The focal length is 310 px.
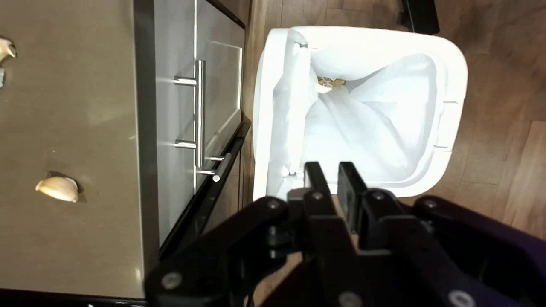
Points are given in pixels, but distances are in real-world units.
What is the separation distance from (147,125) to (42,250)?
15.1cm

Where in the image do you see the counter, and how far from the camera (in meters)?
[85,247], 0.282 meters

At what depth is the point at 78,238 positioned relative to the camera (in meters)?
0.279

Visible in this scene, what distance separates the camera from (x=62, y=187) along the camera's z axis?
0.253 meters

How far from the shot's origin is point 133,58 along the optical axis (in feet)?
0.771

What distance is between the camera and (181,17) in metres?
0.366

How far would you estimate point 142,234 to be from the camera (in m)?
0.281

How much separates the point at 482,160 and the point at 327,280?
1.371 meters

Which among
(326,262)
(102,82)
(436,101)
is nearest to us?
(326,262)

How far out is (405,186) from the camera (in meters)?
0.640

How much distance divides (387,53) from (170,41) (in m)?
0.453

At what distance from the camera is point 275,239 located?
0.120 meters

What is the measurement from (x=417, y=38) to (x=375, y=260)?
57.7 cm

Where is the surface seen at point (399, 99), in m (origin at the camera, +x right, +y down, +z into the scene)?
(0.285, -0.126, 0.714)

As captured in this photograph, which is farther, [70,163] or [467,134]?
[467,134]

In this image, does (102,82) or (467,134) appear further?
(467,134)

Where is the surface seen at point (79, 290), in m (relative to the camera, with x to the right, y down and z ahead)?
(-0.184, 0.128, 0.296)

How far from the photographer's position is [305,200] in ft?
0.416
